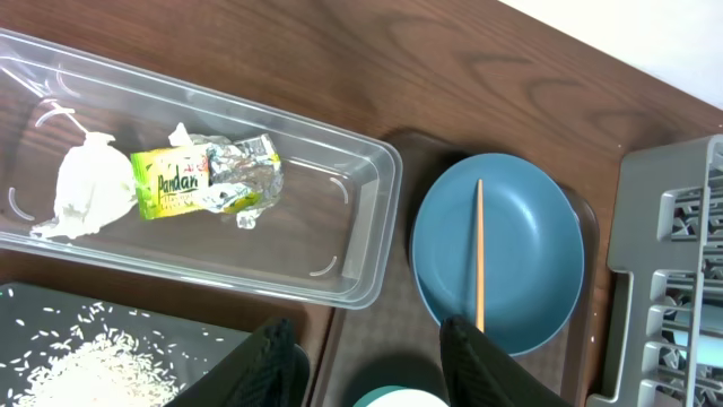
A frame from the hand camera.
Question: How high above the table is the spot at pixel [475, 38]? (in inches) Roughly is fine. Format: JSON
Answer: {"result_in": 0}

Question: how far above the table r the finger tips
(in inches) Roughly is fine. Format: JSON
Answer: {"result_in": 11}

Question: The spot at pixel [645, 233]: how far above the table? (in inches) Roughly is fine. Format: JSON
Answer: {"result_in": 2}

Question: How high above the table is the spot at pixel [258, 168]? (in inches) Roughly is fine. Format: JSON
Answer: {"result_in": 3}

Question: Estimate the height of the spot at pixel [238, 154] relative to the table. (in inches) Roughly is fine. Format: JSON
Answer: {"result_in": 2}

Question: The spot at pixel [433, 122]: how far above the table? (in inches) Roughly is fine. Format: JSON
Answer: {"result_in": 0}

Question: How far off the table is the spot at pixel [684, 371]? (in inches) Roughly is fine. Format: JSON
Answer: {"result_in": 4}

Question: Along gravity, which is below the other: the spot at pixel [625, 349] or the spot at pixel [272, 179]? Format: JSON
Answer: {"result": "spot at pixel [625, 349]"}

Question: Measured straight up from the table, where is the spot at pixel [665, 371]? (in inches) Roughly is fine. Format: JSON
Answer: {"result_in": 3}

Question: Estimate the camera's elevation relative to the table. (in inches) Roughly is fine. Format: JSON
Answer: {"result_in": 14}

